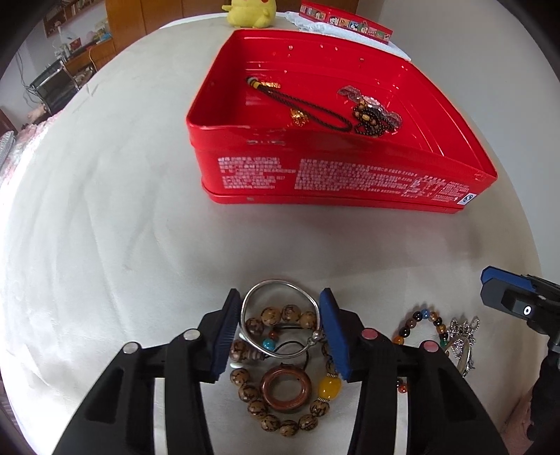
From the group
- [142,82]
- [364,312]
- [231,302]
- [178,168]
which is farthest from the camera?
[142,82]

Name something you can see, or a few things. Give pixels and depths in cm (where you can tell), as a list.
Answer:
- brown ring pendant [287, 389]
- yellow bead [330, 387]: 9.9 cm
- brown wooden-bead bracelet [271, 315]
- dark cord necklace [300, 104]
- yellow plush toy [248, 12]
- silver bangle [273, 282]

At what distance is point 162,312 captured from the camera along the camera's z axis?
11.3cm

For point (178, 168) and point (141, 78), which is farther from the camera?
point (141, 78)

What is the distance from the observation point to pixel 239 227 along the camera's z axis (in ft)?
0.456

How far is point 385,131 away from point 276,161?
15.3 cm

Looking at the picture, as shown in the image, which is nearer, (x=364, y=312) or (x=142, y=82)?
(x=364, y=312)

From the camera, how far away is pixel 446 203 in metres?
0.149

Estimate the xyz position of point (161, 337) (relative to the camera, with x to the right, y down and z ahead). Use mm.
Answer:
(-73, 61, 106)

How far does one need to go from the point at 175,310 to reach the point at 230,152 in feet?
0.317

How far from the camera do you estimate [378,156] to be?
10.4cm

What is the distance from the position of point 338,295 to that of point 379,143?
0.093 meters

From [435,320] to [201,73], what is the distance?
380 millimetres

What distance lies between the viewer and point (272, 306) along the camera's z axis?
122 mm

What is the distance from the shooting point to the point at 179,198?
5.62 inches

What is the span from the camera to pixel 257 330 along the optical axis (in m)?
0.111

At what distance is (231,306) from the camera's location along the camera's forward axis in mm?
101

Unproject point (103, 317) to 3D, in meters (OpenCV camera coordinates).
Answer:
(-0.123, 0.055, 0.103)
